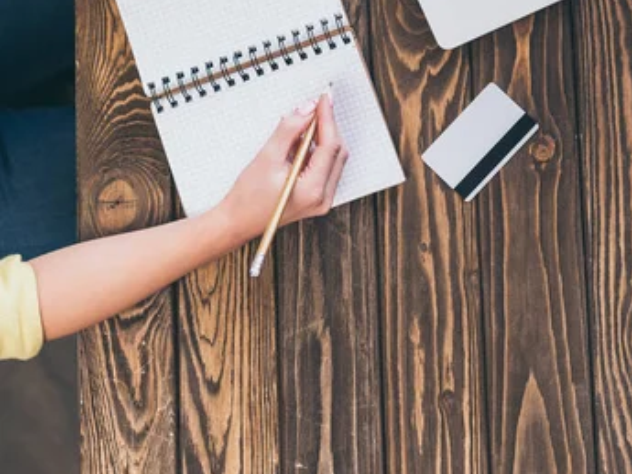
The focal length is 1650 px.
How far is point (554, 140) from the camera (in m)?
1.390
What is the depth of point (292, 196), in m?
1.351
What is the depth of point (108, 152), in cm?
140.2
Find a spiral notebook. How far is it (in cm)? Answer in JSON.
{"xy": [244, 44], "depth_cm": 139.2}
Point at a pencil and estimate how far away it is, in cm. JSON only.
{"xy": [284, 196], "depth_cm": 133.3}
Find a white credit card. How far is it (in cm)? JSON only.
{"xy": [480, 141], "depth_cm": 139.0}
